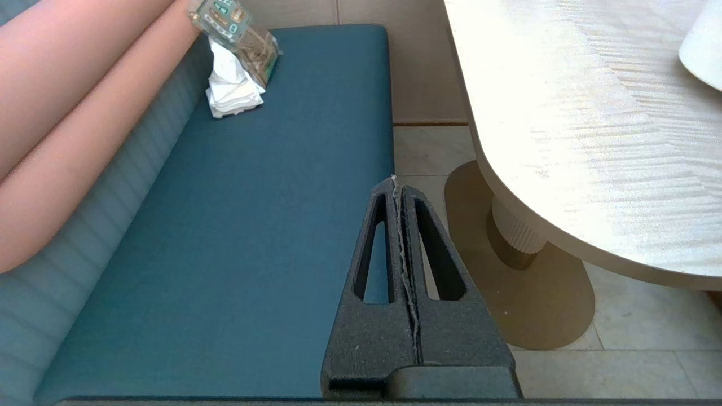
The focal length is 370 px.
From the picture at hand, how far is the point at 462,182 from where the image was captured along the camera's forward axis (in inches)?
52.65

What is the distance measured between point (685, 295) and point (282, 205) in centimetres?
115.6

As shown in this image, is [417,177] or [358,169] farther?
[417,177]

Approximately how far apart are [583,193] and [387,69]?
885mm

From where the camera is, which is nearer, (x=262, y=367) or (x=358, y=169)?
(x=262, y=367)

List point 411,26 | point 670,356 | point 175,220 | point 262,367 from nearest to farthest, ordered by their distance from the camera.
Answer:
point 262,367 < point 175,220 < point 670,356 < point 411,26

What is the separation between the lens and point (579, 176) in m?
0.346

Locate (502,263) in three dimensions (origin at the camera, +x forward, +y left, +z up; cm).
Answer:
(110.0, -42.4, -16.4)

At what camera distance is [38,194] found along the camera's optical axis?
47.6 centimetres

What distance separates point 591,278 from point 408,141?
0.862m

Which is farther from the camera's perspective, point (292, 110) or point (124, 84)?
point (292, 110)

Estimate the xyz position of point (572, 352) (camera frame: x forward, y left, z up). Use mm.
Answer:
(954, -551, -373)

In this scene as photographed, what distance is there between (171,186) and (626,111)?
79.7cm

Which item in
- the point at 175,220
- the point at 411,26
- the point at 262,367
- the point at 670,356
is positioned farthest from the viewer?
the point at 411,26

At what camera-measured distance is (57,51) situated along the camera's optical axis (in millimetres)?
535

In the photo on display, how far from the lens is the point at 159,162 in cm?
81.9

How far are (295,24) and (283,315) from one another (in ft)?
3.729

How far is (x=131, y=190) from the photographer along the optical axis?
0.729 metres

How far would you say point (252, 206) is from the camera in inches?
28.81

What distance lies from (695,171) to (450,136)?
129.6 centimetres

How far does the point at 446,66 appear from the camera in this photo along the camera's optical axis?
1449 millimetres

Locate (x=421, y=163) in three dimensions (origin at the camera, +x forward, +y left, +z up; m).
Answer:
(1.508, -0.248, 0.184)

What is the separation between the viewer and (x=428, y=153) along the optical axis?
5.074 feet
